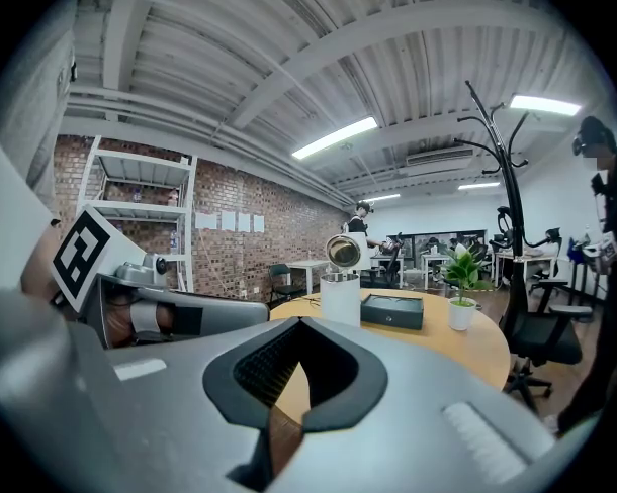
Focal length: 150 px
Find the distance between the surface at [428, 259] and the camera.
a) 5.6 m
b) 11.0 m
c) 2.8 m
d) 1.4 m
c
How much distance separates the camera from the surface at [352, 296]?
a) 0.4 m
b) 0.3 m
a
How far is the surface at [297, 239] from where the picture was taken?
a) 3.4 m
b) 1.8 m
a
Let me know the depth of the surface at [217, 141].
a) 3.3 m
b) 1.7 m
b
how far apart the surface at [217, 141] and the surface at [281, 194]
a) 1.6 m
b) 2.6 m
a
